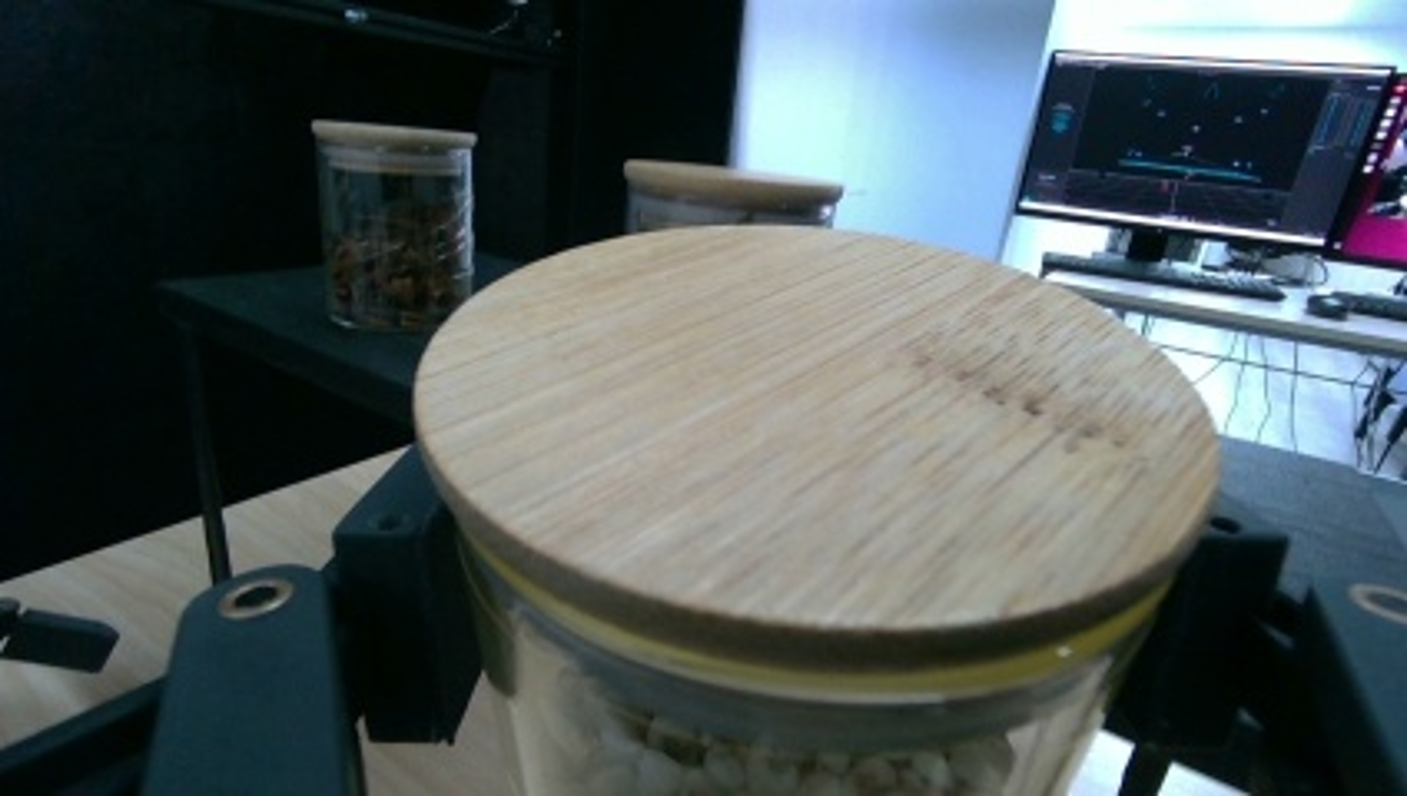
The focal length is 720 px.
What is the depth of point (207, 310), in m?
0.334
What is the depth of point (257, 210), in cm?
118.9
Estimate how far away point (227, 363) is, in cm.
122.2
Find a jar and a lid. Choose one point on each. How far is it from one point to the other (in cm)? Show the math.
Jar: at (393, 170), depth ≈ 30.0 cm
Lid: at (808, 442), depth ≈ 6.1 cm
Gap across the image ≈ 16.9 cm
Depth gap = 30.0 - 6.1 = 23.9 cm
Total distance = √(gap across the image² + depth gap²) = √(16.9² + 23.9²) = 29.3 cm
